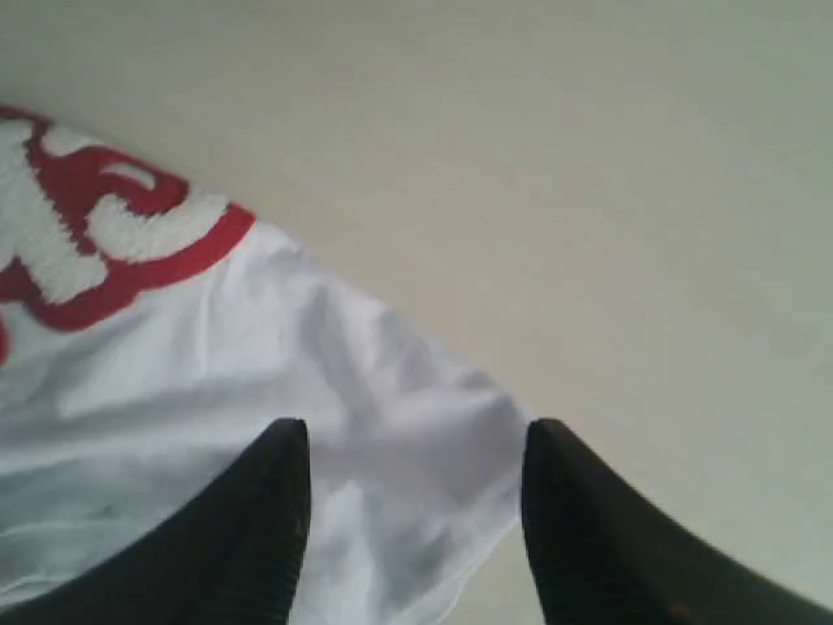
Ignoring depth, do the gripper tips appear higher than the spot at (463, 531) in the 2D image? yes
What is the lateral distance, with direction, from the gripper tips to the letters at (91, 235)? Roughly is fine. left by 123 mm
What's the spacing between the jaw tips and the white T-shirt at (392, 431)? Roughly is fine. 144 mm
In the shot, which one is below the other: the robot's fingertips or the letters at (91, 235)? the robot's fingertips
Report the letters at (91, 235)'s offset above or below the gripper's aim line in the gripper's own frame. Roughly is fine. up by 6 mm
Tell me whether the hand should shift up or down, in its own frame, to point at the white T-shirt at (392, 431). down
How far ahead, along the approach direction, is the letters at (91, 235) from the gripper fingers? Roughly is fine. 138 mm
